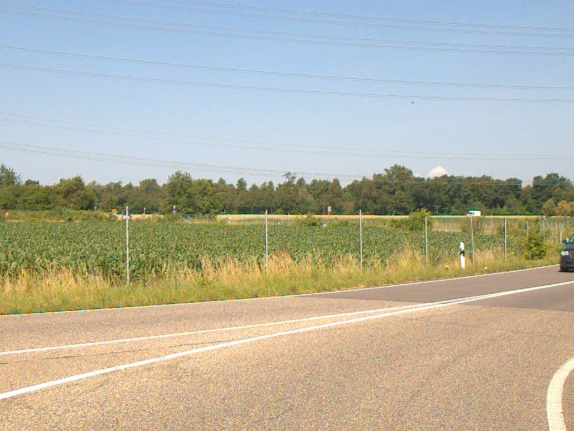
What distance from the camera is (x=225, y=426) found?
729 cm

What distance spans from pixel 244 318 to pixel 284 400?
24.8 ft

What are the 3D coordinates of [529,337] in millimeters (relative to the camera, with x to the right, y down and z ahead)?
(3535, 1693, 14194)

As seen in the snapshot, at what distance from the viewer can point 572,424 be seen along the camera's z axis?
802 cm

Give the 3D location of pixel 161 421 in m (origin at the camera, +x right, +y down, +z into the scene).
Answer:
(-0.98, 1.53, 7.40)

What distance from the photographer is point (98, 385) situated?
892cm

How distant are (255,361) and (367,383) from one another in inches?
69.1

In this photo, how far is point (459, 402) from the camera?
878 centimetres

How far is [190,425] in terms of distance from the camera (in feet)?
23.7

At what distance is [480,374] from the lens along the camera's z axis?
10544 millimetres

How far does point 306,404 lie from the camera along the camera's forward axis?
8.28 meters

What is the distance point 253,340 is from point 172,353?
1.68 metres

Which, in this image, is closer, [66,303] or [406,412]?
[406,412]

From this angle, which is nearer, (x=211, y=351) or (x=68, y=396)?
(x=68, y=396)

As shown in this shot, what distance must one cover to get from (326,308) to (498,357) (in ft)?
21.1

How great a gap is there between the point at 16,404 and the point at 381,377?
394 cm

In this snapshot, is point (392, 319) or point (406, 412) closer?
point (406, 412)

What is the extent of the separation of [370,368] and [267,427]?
354 cm

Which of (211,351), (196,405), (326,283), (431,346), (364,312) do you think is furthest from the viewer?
(326,283)

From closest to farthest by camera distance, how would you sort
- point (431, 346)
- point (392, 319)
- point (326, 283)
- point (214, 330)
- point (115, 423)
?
point (115, 423) < point (431, 346) < point (214, 330) < point (392, 319) < point (326, 283)

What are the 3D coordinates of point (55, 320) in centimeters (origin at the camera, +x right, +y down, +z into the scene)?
(-376, 163, 1533)

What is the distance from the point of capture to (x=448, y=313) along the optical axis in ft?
56.9

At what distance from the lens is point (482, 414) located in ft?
27.0
